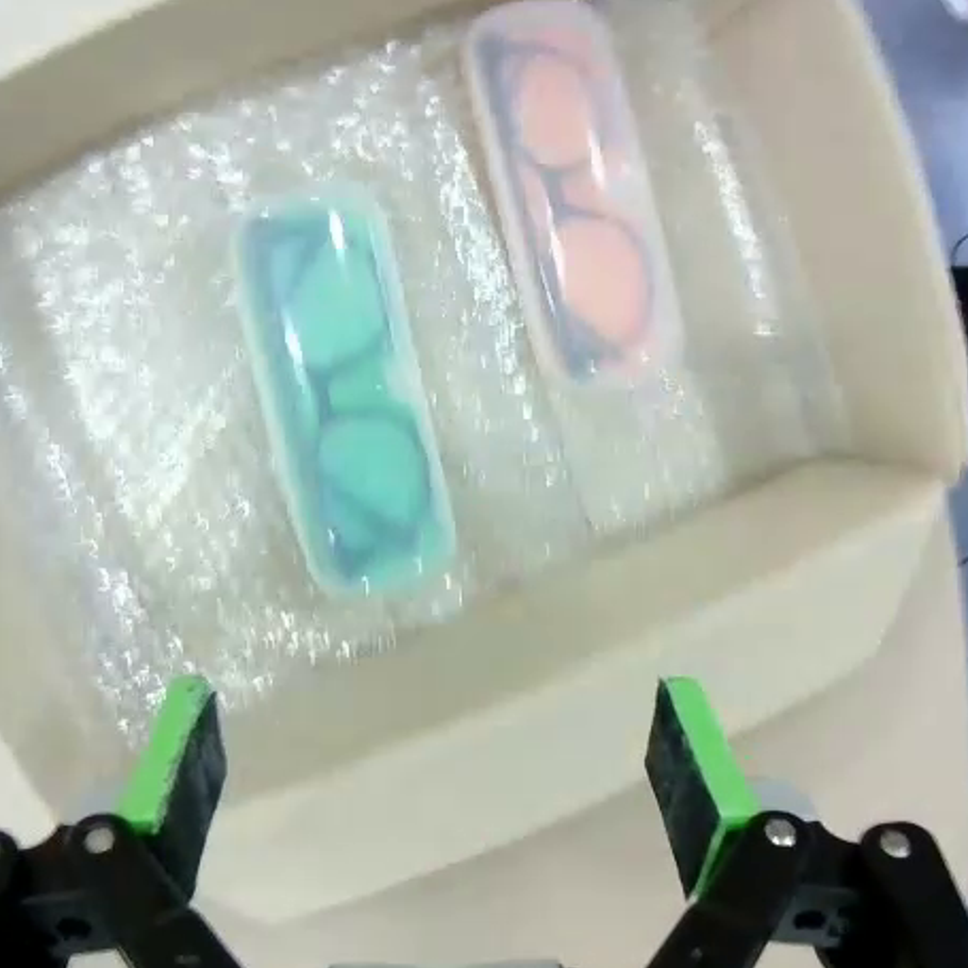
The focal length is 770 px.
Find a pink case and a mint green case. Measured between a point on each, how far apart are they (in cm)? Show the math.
Pink case: pixel (554, 113), depth ≈ 27.9 cm
Mint green case: pixel (322, 301), depth ≈ 27.5 cm
Offset in the image plane ≈ 11.9 cm
Depth offset = 27.9 - 27.5 = 0.4 cm
Distance = √(offset in the image plane² + depth offset²) = √(11.9² + 0.4²) = 11.9 cm
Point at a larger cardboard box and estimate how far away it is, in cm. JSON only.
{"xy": [462, 818], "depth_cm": 29.3}
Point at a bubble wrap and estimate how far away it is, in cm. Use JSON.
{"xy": [90, 286], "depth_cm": 27.5}
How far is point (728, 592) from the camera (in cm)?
26.2
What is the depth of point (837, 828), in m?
0.420
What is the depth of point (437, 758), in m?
0.247
